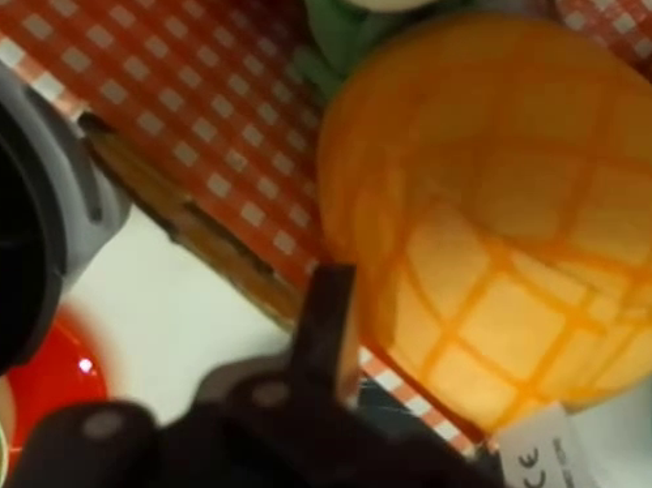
How far does the orange toy at (523, 218) lie from the point of view of this shot in cm?
17.5

Is the spot at (327, 480) further away from the camera than the spot at (231, 349)?
No.

How far do you reckon the orange toy at (523, 218) is from the spot at (231, 349) in cm?
20.8

